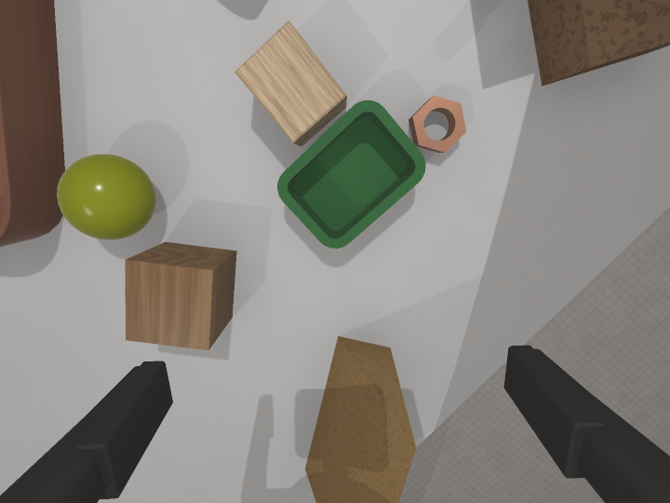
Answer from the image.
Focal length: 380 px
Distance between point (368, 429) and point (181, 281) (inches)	6.0
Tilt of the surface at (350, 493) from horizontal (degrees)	69
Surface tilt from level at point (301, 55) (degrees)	0
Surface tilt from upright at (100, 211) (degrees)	67
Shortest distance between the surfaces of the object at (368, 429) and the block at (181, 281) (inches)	3.4
